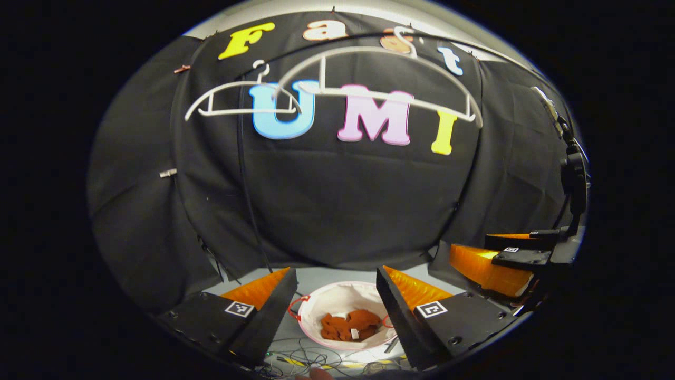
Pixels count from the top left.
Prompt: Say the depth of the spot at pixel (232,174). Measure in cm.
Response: 72 cm

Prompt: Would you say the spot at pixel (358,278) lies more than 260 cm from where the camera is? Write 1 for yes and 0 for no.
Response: 0

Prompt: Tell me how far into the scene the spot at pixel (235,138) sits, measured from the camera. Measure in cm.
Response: 63 cm

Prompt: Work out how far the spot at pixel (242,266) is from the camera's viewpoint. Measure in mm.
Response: 1025 mm

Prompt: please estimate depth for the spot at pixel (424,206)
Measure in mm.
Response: 902 mm

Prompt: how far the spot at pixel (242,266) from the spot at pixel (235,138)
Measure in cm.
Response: 103 cm

